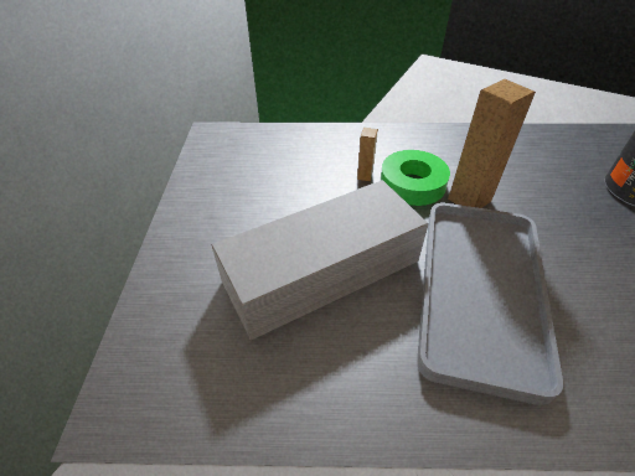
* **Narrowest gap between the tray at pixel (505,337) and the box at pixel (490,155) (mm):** 4 millimeters
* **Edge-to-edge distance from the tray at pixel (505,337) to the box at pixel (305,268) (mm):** 6 millimeters
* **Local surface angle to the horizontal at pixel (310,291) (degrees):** 90°
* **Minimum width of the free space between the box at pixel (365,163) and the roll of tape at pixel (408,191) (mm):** 9 millimeters
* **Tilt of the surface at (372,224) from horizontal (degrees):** 0°
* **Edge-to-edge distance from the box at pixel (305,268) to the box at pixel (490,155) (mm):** 78 millimeters
